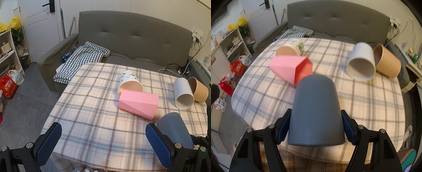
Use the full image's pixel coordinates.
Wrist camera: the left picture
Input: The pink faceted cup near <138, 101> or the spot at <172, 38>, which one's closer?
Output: the pink faceted cup near <138, 101>
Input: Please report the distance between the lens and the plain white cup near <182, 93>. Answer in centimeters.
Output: ~24.9 centimeters
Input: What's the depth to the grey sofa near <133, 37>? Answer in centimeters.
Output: ~85.3 centimeters
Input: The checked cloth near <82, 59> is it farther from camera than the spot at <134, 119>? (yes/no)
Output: yes
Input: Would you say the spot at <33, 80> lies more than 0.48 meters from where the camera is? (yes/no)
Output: yes
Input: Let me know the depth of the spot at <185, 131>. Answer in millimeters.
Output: ~141 millimeters
